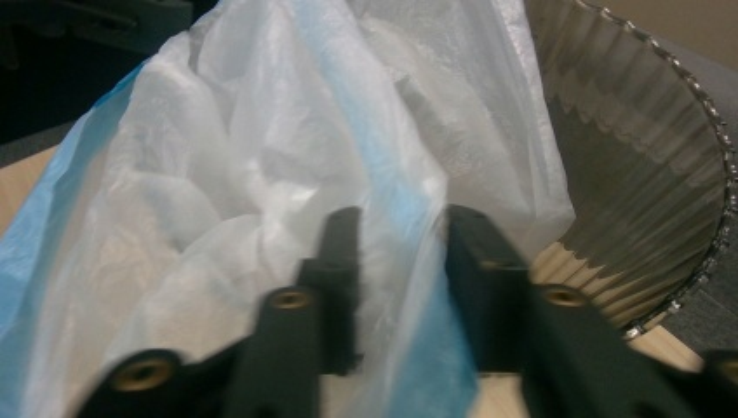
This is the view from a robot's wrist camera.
> Estimate how far from the lens point (296, 389) is.
About 51 mm from the camera.
> Estimate how far from the lens point (439, 209) is.
About 96 mm from the camera.
> Estimate how far from the lens point (345, 293) is.
About 75 mm from the camera.
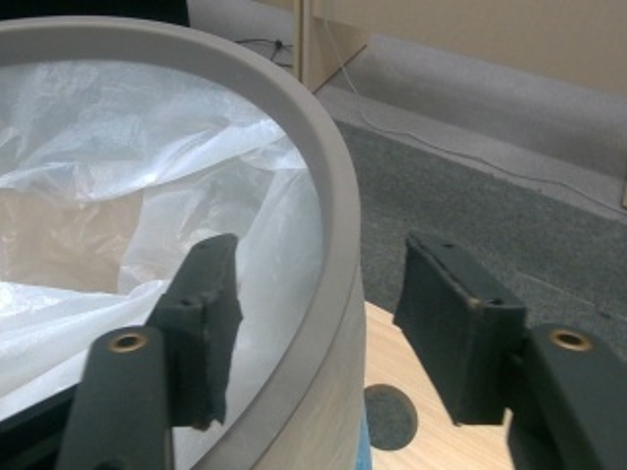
> Estimate how far from the lens point (283, 53) is.
About 1938 mm from the camera.
> Estimate how far from the lens point (447, 130) is.
About 1613 mm from the camera.
> Estimate how far from the lens point (481, 120) is.
About 1664 mm from the camera.
